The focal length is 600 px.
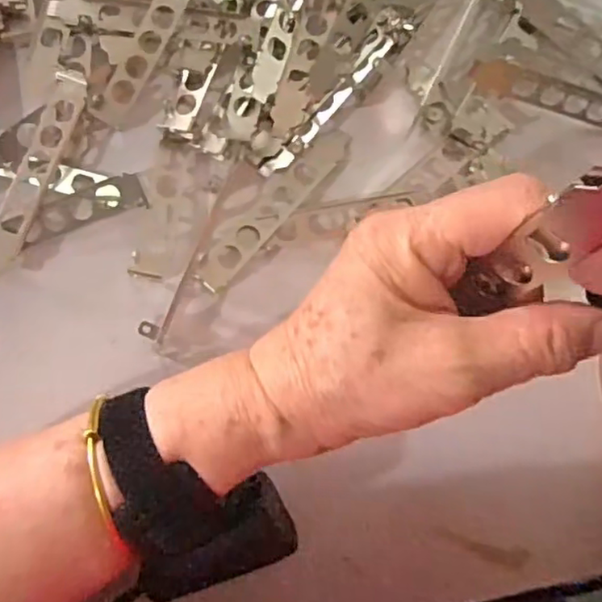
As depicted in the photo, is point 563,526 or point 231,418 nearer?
point 231,418

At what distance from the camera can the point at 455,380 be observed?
0.723ft

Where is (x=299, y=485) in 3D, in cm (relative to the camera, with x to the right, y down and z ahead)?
(-0.4, 9.5, 33.8)

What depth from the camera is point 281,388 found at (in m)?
0.234

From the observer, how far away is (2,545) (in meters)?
0.220

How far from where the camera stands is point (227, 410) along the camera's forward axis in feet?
0.772

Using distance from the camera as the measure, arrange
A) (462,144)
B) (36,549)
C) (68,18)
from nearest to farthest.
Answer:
(36,549), (68,18), (462,144)

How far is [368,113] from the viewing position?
34.8 cm

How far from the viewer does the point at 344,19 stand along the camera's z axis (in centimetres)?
33.7

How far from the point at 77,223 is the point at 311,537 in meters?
0.207

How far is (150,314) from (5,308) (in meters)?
0.080

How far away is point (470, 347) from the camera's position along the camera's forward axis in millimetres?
221

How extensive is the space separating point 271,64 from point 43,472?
9.24 inches

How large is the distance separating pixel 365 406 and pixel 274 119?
0.584 ft

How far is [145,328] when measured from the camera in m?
0.315

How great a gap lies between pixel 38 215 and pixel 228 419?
15.5 cm

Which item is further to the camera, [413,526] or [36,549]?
[413,526]

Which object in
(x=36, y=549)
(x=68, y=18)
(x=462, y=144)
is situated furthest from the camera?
(x=462, y=144)

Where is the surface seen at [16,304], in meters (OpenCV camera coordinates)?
(-0.155, 0.003, 0.306)

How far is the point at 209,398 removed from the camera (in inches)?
9.34

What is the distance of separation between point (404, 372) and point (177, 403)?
8.6 centimetres

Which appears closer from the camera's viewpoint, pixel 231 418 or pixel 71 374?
pixel 231 418

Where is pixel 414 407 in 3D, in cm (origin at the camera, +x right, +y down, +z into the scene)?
(3.6, 3.5, 22.4)
